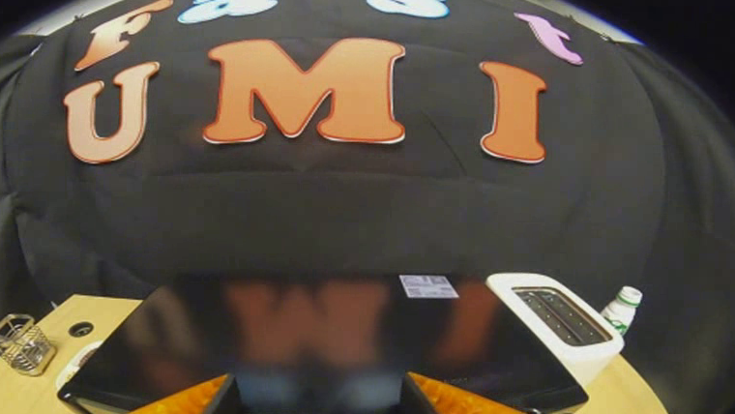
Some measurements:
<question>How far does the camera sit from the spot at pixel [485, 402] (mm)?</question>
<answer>The spot at pixel [485, 402] sits about 96 millimetres away.</answer>
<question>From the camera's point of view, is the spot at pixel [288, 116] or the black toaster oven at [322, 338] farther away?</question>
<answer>The spot at pixel [288, 116] is deeper.</answer>
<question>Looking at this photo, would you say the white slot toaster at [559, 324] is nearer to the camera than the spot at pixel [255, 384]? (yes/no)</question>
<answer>no</answer>
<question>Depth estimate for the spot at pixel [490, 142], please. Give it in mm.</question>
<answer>The depth is 588 millimetres.</answer>
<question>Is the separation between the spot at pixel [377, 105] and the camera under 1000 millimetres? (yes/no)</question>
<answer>yes</answer>
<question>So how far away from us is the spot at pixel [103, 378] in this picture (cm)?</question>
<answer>I'd say 11.7 centimetres.</answer>
